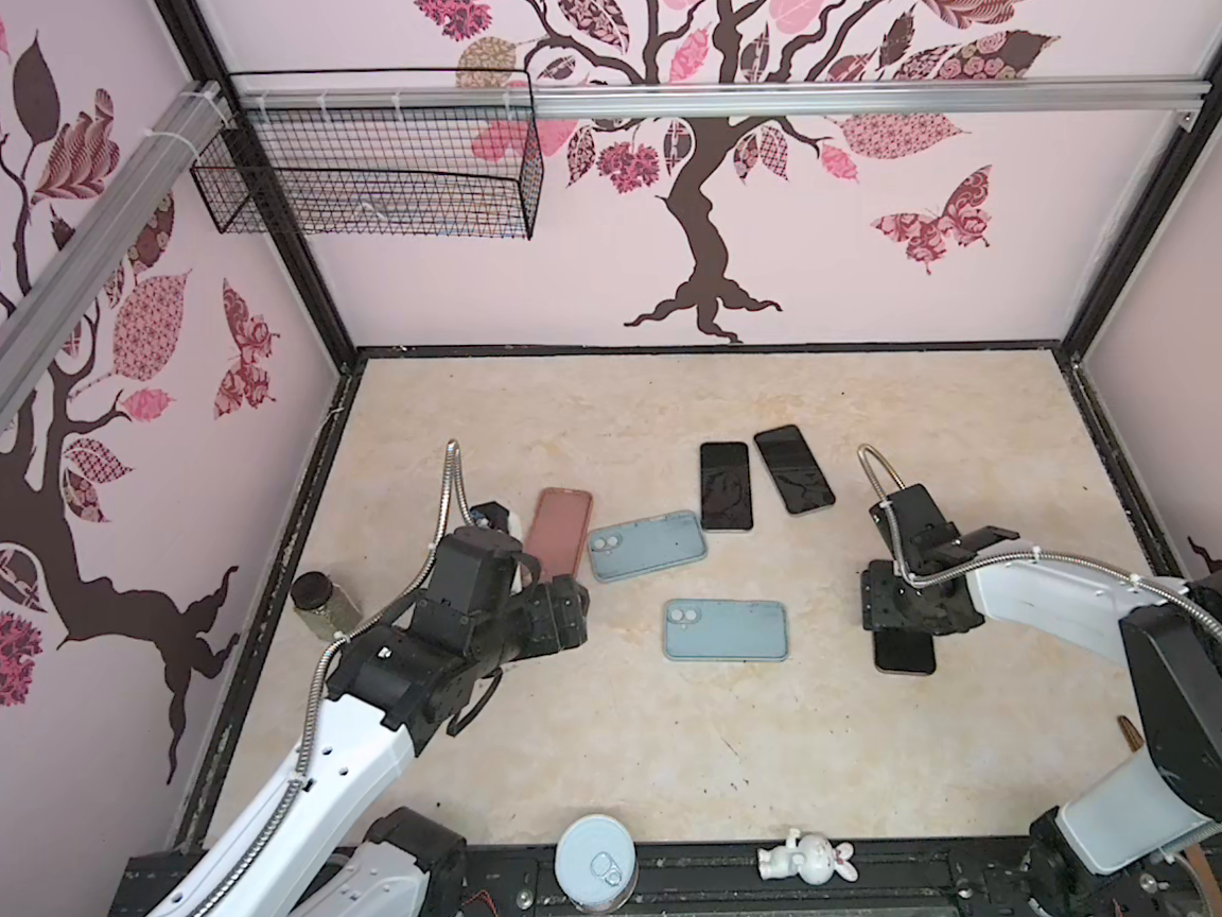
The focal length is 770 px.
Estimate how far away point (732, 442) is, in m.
1.112
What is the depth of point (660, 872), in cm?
77.0
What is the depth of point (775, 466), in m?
1.084
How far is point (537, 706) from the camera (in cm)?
88.7
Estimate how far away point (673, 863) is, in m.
0.782
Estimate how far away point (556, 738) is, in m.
0.860
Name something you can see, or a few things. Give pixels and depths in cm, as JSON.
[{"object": "white round can", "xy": [596, 866], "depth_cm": 72.1}, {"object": "white rabbit figurine", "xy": [809, 858], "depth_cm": 74.6}, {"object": "black phone tilted middle", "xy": [790, 462], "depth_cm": 108.3}, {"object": "black phone upright", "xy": [723, 467], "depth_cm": 109.2}]
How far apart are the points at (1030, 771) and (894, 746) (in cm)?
14.6
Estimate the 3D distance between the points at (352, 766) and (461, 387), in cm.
76.3
